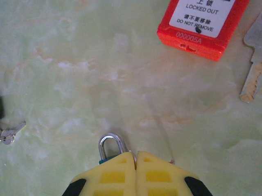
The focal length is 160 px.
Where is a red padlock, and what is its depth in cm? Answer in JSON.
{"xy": [200, 21], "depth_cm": 8.4}
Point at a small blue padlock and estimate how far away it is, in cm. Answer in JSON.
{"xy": [111, 136], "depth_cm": 12.1}
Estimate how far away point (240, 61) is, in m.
0.09
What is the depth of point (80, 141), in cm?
13.6
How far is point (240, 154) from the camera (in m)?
0.09
